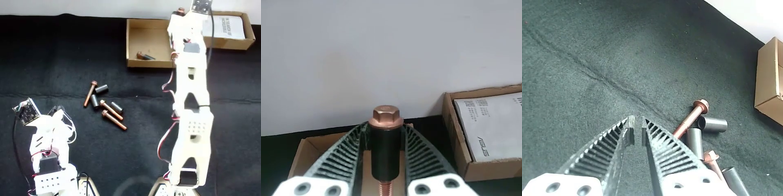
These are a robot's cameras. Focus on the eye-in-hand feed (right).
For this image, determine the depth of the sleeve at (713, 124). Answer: roughly 20.8 cm
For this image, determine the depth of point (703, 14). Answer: roughly 32.9 cm
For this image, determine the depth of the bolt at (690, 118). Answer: roughly 20.5 cm
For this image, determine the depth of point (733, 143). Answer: roughly 22.7 cm
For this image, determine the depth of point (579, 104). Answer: roughly 17.3 cm
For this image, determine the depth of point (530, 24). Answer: roughly 19.1 cm
